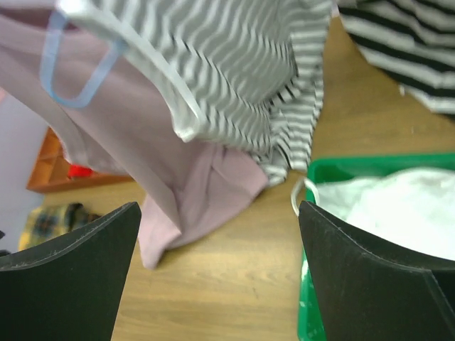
how far forward must the claw go to be level with the green tray at pixel <324, 170>
Round it. Answer in a sentence. Answer: Measured along the approach axis, the fingertips are short of the green tray at pixel <324, 170> by 18cm.
The green tray at pixel <324, 170> sideways from the fingers: how far? Round it. Answer in a sentence. Answer: The horizontal offset in the image from the tool tip to the green tray at pixel <324, 170> is 15cm to the right.
do i go right to grab the pink fabric at pixel <197, 182>? (yes/no) Answer: no
Does the end effector have to travel left to line up with the white cloth at pixel <405, 207>? (yes/no) Answer: no
